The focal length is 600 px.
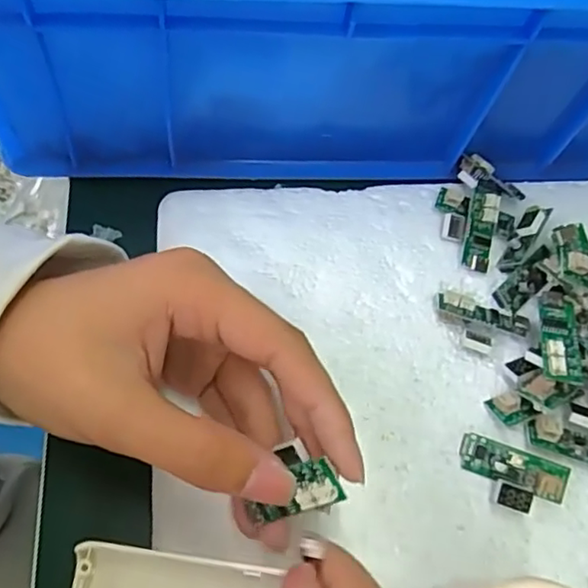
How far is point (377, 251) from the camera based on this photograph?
292mm

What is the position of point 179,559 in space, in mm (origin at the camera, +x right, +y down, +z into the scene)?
(-39, 85, 205)

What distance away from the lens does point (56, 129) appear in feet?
0.911

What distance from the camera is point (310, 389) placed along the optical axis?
0.653 feet

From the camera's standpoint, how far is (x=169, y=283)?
19.9cm

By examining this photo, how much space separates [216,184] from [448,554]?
0.191m

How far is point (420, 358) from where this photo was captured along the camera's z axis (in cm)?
27.3

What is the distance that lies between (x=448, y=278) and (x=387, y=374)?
58 millimetres

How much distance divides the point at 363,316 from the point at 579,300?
9.3cm

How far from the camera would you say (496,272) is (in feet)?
0.966

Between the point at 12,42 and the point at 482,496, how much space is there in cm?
25.8

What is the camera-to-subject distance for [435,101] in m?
0.286

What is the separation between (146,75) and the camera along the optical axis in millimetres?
248

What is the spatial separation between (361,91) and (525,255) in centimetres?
10.9

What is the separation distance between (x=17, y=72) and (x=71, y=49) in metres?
0.030

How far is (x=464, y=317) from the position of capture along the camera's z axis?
0.919 feet

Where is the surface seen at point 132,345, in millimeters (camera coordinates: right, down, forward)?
(-54, 16, 198)

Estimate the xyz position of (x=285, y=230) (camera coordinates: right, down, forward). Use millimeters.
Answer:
(-5, -33, 292)
